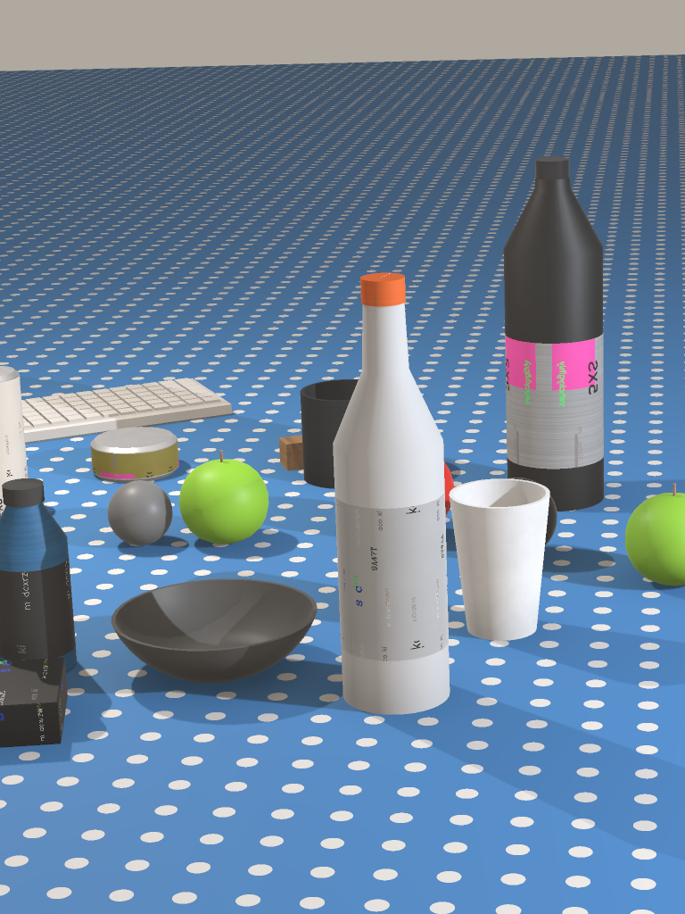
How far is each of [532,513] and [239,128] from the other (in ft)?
10.648

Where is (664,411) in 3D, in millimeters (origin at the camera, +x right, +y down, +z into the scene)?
(340, -48, 2192)

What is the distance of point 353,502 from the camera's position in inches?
55.55

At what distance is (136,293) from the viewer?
2.906 meters

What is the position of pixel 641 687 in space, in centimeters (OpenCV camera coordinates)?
(21.2, 16.3, 147.3)

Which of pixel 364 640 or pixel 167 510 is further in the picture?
pixel 167 510

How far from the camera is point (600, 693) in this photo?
146.5cm

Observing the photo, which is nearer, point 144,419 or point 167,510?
point 167,510

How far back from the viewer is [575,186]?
3.669 metres

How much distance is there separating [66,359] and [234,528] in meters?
0.800

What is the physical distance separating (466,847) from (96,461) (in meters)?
0.866

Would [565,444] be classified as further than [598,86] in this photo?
No

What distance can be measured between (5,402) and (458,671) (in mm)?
577

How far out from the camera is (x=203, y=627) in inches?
62.61

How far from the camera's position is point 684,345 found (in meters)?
2.474

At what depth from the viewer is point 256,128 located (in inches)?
183.33

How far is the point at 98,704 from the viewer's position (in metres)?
1.482
